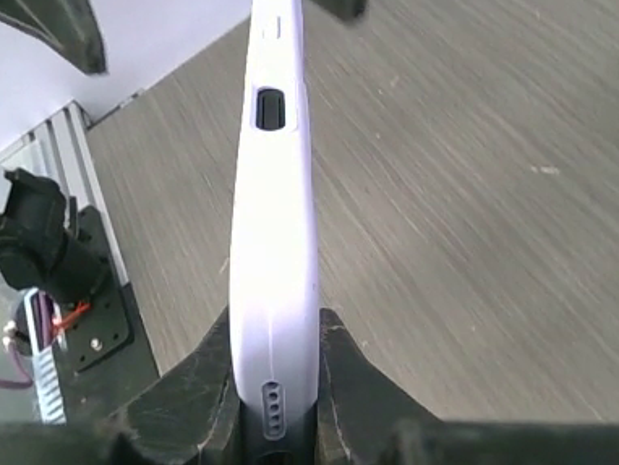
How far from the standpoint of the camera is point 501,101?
0.57 meters

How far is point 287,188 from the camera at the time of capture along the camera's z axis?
0.10 metres

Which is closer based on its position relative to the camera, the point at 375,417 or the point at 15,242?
the point at 375,417

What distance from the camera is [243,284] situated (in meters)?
0.09

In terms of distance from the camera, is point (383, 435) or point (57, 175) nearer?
point (383, 435)

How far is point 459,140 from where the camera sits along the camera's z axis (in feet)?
1.86

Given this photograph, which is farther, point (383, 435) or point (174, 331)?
point (174, 331)

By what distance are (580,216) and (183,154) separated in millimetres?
419

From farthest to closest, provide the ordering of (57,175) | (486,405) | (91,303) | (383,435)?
(57,175) > (91,303) > (486,405) > (383,435)

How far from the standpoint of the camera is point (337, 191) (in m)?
0.59

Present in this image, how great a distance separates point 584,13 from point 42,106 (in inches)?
26.20

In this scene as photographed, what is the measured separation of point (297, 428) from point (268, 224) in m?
0.03

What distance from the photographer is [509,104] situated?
56.4 cm

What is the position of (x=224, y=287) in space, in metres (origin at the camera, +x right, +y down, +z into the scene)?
(-0.079, 0.051, 0.586)

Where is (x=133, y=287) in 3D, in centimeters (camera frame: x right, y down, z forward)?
(-17.8, 5.6, 63.6)

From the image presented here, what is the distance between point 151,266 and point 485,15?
0.42m

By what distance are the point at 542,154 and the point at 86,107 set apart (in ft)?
2.02

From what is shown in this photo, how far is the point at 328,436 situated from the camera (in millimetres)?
75

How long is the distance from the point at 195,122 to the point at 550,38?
383mm

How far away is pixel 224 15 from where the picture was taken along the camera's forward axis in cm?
85.3

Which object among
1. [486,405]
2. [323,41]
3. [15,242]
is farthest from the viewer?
[323,41]

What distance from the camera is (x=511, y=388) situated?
17.35 inches

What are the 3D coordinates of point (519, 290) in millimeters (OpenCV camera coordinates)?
(156, 43, 474)
